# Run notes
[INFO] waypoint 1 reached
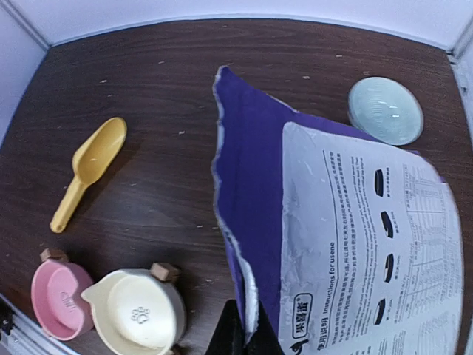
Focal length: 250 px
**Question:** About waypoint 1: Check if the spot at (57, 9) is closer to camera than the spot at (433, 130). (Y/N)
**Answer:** N

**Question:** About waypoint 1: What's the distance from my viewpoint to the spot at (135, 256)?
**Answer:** about 33.7 centimetres

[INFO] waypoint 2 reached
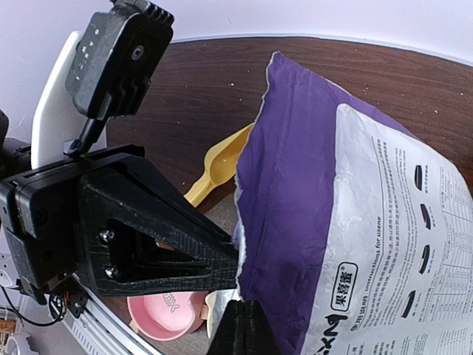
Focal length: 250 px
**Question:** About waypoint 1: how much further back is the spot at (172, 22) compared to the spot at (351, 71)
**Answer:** about 10.9 centimetres

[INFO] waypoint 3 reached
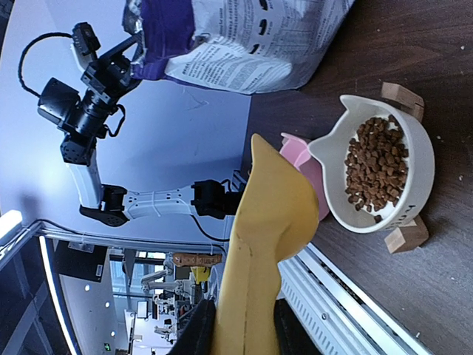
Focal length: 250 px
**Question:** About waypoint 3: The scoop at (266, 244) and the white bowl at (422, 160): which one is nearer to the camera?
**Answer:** the scoop

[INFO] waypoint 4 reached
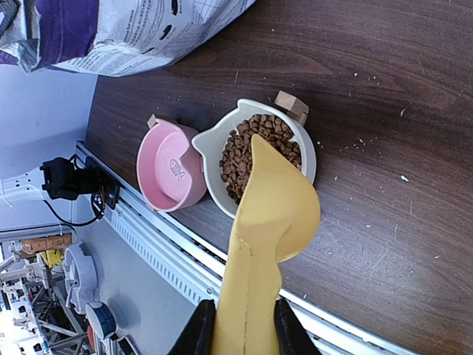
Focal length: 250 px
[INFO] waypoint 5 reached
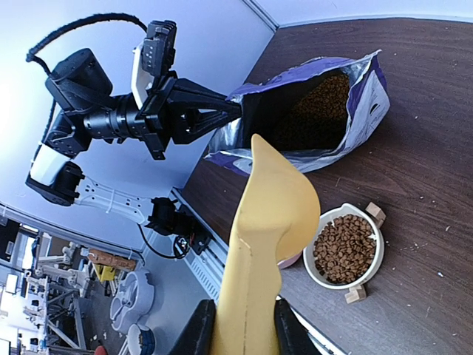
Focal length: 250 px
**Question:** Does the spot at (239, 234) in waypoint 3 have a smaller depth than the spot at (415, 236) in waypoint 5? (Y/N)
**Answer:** Y

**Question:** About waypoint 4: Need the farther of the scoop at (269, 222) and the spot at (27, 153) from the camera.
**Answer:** the spot at (27, 153)

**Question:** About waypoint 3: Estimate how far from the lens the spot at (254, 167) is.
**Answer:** about 13.6 centimetres

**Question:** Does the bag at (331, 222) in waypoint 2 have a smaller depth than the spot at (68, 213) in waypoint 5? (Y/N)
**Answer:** Y

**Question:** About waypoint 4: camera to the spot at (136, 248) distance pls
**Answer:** about 48.0 centimetres

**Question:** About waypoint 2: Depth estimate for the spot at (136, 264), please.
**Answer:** about 11.5 centimetres

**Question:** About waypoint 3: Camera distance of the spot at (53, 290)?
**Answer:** about 280.8 centimetres

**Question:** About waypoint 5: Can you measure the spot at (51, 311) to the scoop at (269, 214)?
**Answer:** about 455.4 centimetres

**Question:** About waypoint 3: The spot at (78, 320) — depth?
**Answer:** about 345.5 centimetres

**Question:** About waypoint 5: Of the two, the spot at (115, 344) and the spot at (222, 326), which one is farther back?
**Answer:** the spot at (115, 344)

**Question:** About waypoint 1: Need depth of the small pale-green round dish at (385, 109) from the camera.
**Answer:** about 31.9 centimetres

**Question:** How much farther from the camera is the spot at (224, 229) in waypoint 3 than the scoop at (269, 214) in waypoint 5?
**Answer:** 77.0 centimetres

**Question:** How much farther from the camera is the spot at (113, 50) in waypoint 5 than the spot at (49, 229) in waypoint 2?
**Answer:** 52.6 centimetres

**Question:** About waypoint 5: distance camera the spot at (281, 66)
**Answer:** about 71.0 centimetres

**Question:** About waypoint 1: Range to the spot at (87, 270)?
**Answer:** about 33.9 centimetres

